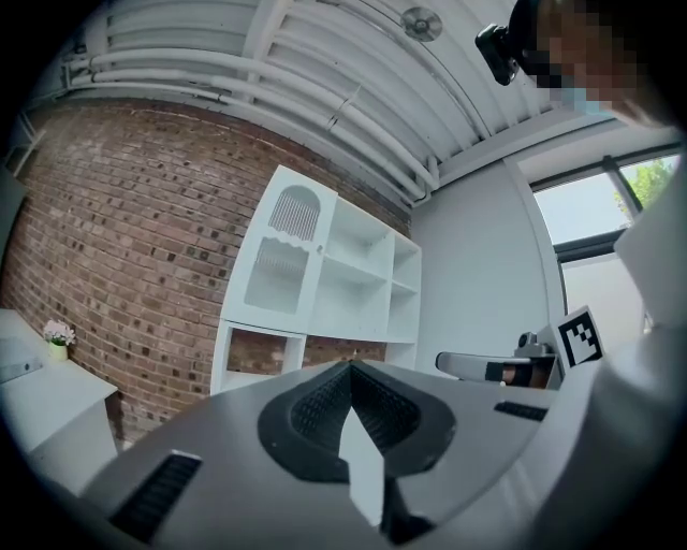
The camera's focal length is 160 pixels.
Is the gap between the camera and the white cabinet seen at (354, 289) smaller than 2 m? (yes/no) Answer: Yes.
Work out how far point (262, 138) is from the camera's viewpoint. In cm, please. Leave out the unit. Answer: 84.7
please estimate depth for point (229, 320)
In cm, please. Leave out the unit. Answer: 42.8
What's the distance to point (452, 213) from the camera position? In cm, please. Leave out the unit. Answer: 122.3
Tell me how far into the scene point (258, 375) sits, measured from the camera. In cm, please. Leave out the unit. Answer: 64.1
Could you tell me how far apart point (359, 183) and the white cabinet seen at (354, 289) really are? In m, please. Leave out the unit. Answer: 0.926
